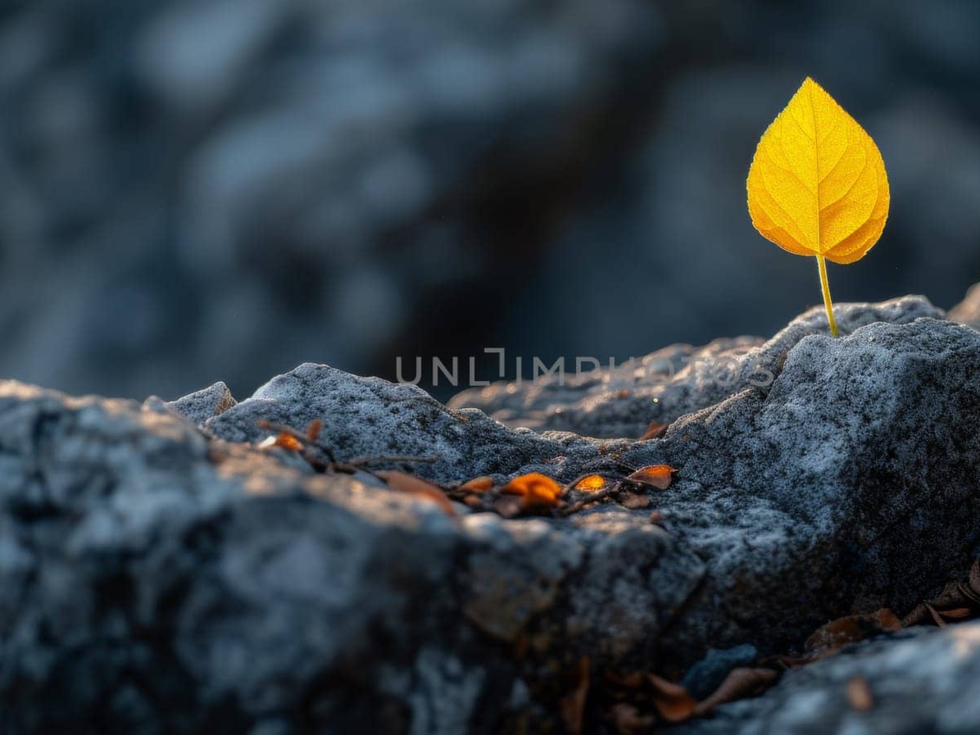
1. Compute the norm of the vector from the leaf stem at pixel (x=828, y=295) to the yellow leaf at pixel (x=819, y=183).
4.0 cm
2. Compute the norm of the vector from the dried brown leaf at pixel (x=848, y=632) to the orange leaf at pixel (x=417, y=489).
12.7 cm
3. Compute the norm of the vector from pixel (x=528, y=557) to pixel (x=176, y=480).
8.5 cm
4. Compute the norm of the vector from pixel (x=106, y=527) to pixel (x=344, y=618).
5.8 cm
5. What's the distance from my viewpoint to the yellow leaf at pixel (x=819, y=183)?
37.2 cm
